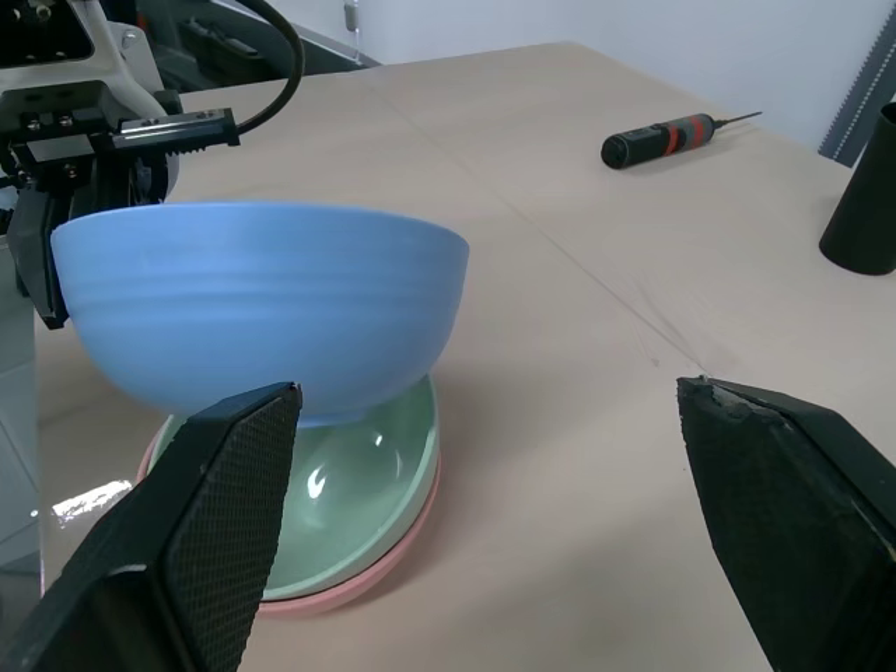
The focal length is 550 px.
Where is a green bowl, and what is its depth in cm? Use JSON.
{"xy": [361, 475], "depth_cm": 29.1}
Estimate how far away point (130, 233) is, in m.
0.146
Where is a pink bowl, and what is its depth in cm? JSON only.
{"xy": [338, 595], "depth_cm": 21.4}
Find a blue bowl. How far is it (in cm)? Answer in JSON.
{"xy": [200, 304], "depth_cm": 15.1}
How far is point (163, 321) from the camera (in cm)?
15.5
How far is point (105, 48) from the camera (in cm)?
22.1
